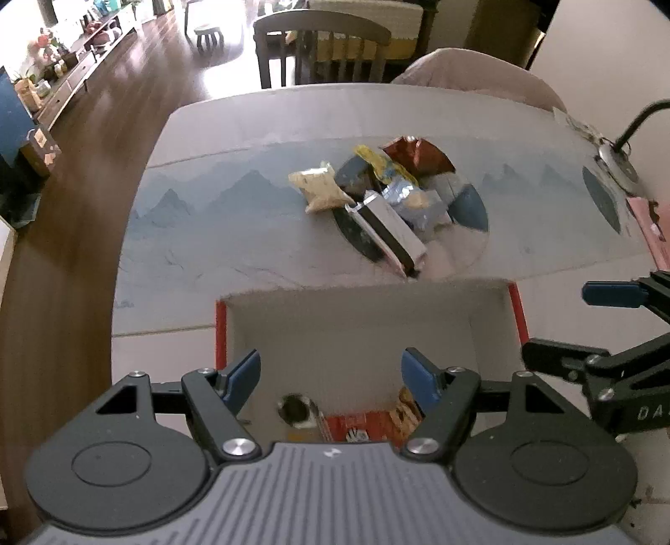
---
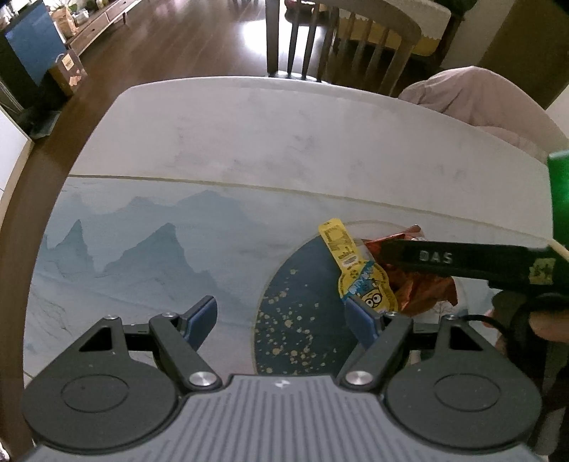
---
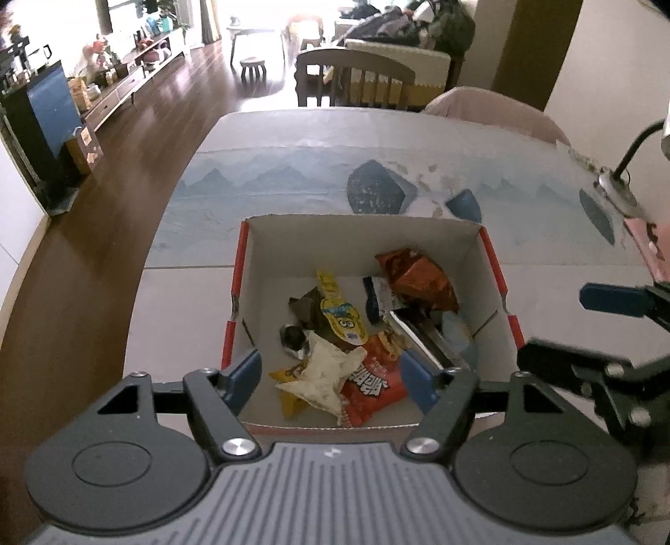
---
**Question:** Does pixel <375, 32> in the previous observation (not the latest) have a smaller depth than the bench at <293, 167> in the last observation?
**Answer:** No.

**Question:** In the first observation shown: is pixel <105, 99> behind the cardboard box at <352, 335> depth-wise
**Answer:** Yes.

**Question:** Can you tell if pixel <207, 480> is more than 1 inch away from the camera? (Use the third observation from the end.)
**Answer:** Yes.

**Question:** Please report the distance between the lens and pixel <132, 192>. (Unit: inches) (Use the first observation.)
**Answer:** 52.5

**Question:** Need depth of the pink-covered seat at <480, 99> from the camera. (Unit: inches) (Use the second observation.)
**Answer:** 16.3

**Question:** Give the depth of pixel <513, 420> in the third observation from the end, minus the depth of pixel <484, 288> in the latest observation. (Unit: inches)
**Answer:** -10.4

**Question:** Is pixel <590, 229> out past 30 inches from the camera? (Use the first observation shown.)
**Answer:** No.

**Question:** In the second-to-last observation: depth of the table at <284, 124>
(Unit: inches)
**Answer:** 11.9

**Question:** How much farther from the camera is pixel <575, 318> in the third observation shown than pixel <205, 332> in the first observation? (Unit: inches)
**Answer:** 2.3

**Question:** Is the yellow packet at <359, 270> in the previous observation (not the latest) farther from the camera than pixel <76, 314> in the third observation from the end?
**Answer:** No.

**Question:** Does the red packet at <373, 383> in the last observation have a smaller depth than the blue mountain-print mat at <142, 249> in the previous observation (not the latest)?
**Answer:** No.

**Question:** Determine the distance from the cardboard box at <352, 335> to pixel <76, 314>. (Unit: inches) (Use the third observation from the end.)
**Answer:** 54.5

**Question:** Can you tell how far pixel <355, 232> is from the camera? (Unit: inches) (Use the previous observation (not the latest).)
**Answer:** 10.4

